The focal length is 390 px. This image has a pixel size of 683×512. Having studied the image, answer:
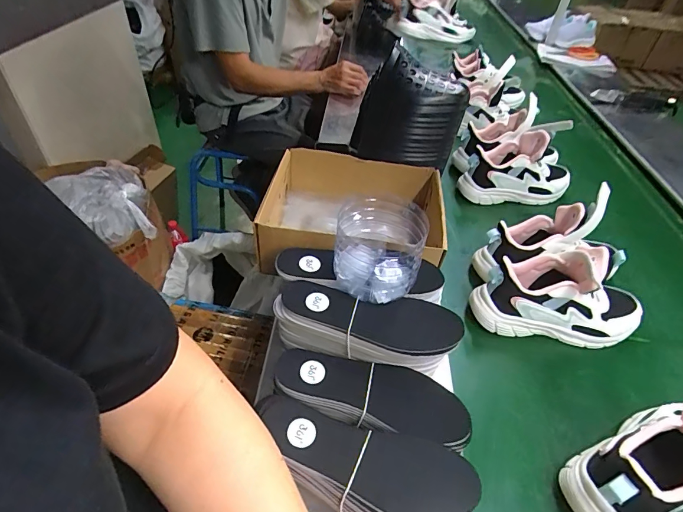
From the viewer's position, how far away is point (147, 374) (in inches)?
8.38

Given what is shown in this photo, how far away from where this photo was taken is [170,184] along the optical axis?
6.518 ft

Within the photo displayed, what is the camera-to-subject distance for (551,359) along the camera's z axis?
57.9 centimetres

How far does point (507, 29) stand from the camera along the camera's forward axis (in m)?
1.500

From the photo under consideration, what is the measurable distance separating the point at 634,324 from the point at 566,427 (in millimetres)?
204

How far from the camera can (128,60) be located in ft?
5.197

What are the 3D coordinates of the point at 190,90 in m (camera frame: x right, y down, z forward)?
(-0.456, -0.502, 1.195)

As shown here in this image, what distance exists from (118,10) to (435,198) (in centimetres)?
155.8

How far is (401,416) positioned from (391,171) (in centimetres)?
42.0

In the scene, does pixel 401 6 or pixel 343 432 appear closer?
pixel 343 432

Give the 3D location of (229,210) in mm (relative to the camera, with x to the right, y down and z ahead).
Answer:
(-506, -205, 1789)

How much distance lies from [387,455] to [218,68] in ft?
3.608

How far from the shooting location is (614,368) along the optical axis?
562 mm

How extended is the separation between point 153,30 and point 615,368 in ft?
8.768

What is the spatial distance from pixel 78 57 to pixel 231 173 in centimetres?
70.4

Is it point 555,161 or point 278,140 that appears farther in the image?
point 278,140

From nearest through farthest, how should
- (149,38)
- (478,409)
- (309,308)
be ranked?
(309,308) < (478,409) < (149,38)

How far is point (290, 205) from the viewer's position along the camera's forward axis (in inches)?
27.84

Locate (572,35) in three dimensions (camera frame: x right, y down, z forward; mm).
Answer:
(909, -869, 1551)

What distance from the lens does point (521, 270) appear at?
587 millimetres

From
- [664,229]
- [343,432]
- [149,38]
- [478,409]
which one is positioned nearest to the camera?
[343,432]

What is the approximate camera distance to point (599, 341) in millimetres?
577

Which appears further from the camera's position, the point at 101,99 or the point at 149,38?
the point at 149,38
